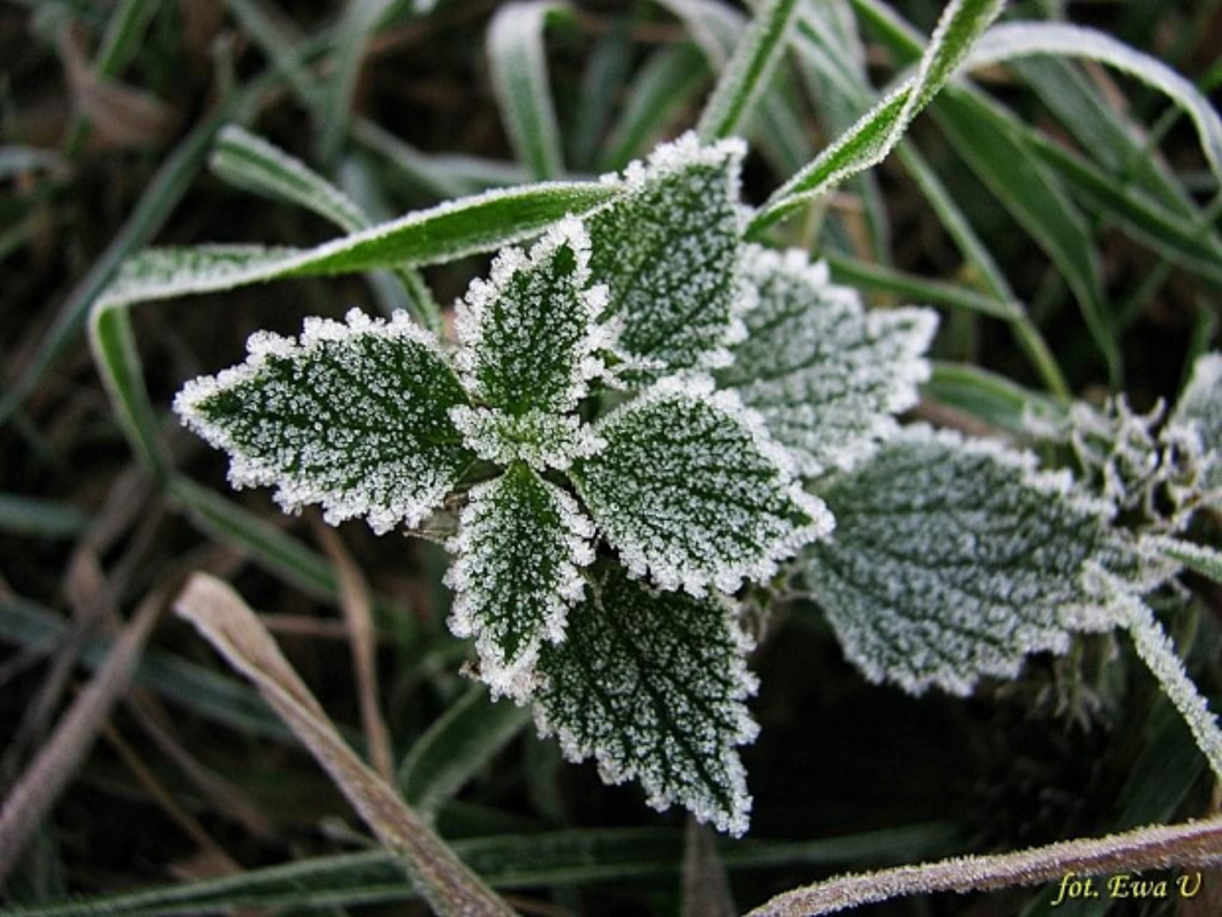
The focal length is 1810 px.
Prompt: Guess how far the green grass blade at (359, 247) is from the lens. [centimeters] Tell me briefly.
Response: 19.3 centimeters, roughly.

